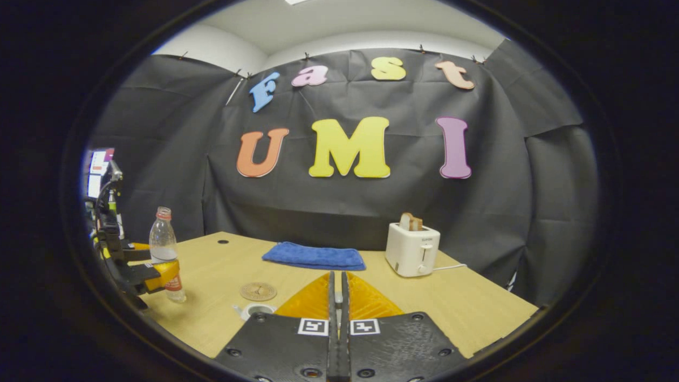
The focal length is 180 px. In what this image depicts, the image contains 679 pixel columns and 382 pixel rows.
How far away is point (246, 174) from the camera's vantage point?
82.9 centimetres

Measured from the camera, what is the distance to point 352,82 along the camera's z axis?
797 millimetres

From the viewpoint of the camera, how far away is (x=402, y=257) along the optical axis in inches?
17.48

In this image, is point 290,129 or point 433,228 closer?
point 433,228

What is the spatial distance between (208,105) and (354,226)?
1407mm

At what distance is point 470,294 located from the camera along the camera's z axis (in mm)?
259

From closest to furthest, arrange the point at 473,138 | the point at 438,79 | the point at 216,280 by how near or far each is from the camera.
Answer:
1. the point at 216,280
2. the point at 473,138
3. the point at 438,79

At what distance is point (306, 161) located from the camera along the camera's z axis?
0.764 meters

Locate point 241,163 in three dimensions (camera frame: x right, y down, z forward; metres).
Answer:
(-0.547, -0.176, 0.853)

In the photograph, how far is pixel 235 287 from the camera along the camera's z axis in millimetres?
320

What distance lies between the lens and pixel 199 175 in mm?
834

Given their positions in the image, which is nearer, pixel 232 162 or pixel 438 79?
pixel 438 79

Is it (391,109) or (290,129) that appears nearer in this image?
(391,109)

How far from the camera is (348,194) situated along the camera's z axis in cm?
69.8

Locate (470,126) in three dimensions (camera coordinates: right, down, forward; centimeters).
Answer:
(54.6, -31.3, 53.0)

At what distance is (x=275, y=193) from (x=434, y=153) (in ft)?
2.336

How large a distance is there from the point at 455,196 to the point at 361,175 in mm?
394

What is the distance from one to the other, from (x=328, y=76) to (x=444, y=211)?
103.2cm

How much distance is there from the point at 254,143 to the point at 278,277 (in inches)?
30.82

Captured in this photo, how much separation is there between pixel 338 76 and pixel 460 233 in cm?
111.8

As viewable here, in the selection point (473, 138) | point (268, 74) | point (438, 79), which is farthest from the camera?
point (268, 74)

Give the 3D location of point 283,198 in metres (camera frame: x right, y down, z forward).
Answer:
(-0.249, 0.036, 0.753)

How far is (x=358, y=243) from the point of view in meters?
0.692
